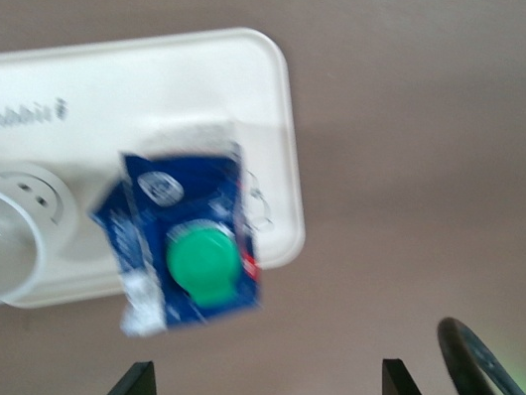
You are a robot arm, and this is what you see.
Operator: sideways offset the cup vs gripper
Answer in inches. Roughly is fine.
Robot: Left by 7 in.
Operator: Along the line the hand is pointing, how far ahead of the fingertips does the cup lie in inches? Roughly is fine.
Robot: 5 in.
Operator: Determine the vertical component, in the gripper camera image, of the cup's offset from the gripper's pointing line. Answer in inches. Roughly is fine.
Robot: Up by 2 in.
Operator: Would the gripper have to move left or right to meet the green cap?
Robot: Left.
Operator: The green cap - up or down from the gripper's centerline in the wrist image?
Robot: Up.
